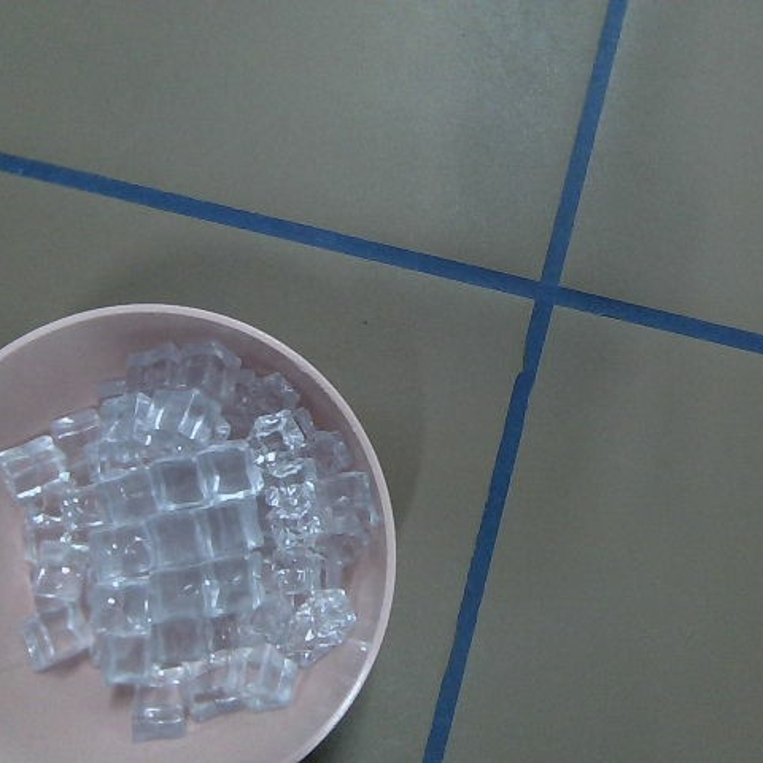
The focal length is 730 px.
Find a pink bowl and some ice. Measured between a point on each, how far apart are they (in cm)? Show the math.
Pink bowl: at (5, 711), depth ≈ 31.6 cm
Ice: at (58, 635), depth ≈ 33.9 cm
Difference in the image plane ≈ 2.8 cm
Depth difference = 33.9 − 31.6 = 2.3 cm
Total distance = √(difference in the image plane² + depth difference²) = √(2.8² + 2.3²) = 3.6 cm
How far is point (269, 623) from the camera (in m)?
0.34
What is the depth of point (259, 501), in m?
0.33
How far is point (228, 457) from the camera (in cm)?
32.4
